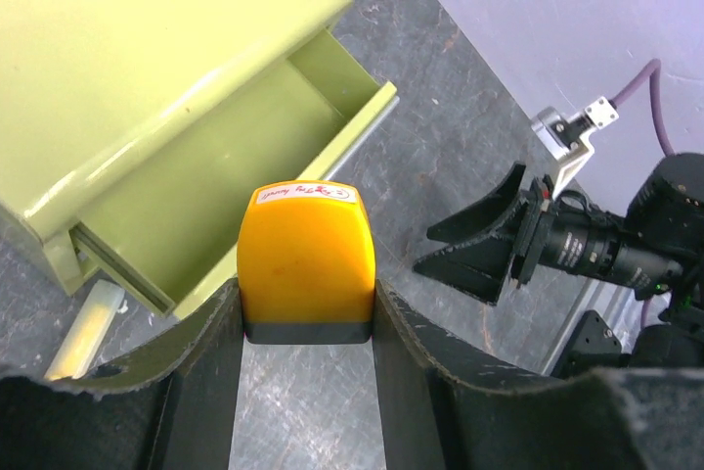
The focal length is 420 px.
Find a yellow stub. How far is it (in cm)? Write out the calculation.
Pixel: (306, 268)
Opposite edges: (306, 181), (306, 343)
Apparent size = 343 − 181 = 162 px
True size ≈ 5.1 cm
Distance = focal length × true size ÷ apparent size = 420 × 5.1 ÷ 162 = 13.2 cm
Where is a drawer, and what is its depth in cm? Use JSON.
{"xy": [156, 230], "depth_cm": 28.9}
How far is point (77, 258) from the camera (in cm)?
26.2
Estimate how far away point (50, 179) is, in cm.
17.4
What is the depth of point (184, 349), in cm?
8.7
